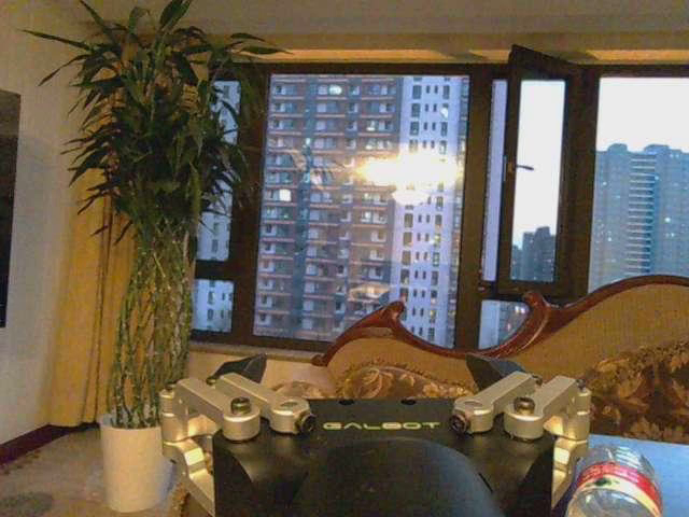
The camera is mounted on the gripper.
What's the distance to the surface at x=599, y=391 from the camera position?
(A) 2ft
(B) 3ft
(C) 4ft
(C) 4ft
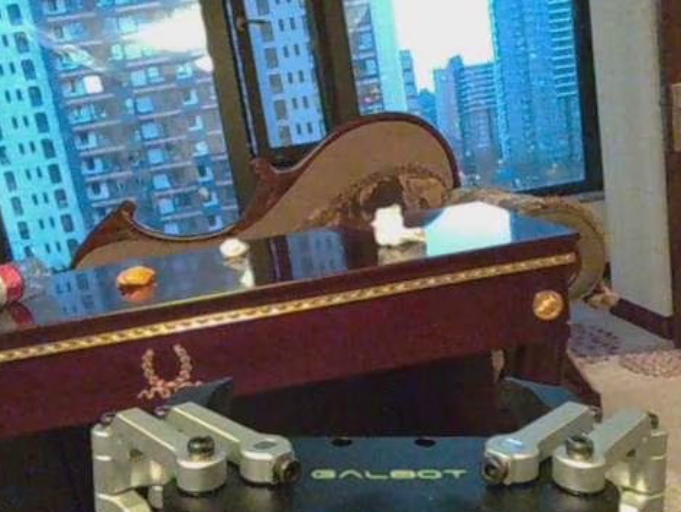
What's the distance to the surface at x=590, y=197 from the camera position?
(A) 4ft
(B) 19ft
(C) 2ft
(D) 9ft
(D) 9ft
